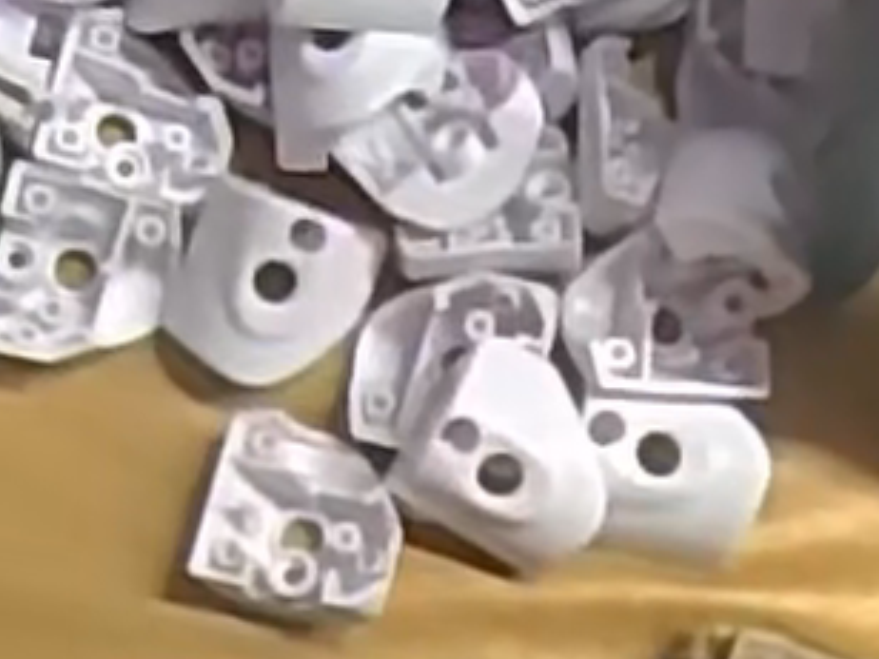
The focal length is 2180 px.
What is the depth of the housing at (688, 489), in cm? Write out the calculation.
Endpoints: (604, 476), (771, 476)
True span ~ 2.8 cm
Span in the image = 771 - 604 = 167 px
Depth = focal length * true span / span in the image = 2180 * 2.8 / 167 = 36.6 cm
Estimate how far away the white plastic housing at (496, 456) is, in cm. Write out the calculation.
Endpoints: (417, 413), (606, 511)
True span ~ 3.4 cm
Span in the image = sqrt((606 - 417)**2 + (511 - 413)**2) = 213 px
Depth = focal length * true span / span in the image = 2180 * 3.4 / 213 = 34.8 cm
